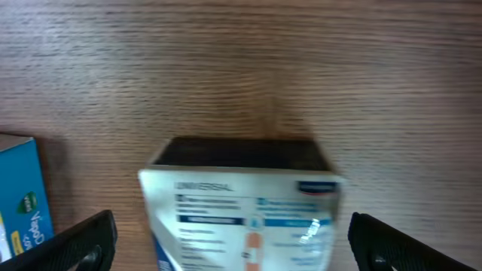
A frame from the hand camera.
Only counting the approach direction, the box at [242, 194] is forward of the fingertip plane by 0.2in.
